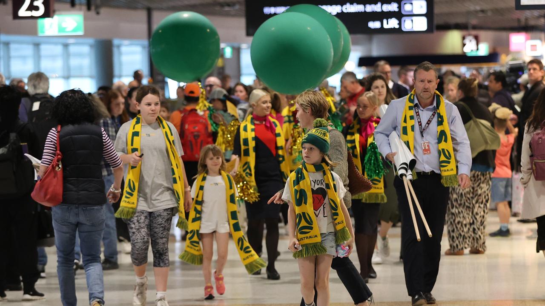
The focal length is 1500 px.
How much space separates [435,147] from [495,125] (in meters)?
8.26

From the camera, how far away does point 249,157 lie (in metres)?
14.1

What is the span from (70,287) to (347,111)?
19.5 feet

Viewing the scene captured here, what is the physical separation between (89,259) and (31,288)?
7.08 feet

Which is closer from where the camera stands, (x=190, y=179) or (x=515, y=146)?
(x=190, y=179)

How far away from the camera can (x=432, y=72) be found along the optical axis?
1122 centimetres

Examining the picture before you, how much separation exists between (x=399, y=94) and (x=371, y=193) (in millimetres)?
4678

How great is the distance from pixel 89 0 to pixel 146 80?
24.3 meters

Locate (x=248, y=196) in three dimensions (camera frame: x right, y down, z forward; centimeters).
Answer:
(-22, 40, 1397)

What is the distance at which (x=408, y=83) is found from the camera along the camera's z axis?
94.7 ft

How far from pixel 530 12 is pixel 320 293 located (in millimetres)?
44935

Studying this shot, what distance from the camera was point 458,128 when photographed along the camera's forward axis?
1131 centimetres

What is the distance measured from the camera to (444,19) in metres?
59.7

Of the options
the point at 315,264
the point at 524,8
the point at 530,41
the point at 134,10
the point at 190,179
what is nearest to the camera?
the point at 315,264

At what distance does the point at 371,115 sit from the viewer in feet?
44.5

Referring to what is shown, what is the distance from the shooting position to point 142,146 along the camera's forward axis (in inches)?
449

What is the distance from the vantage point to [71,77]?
50312 millimetres

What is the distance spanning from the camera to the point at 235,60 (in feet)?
189

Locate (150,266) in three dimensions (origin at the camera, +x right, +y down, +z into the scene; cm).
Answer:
(-129, 121, 1584)

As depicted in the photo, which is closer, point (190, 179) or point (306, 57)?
point (306, 57)

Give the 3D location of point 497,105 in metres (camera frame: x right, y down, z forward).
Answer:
(2.94, -0.62, 19.58)

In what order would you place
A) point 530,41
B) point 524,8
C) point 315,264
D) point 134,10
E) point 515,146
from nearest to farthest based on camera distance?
point 315,264, point 524,8, point 515,146, point 134,10, point 530,41

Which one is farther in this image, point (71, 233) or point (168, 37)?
point (168, 37)
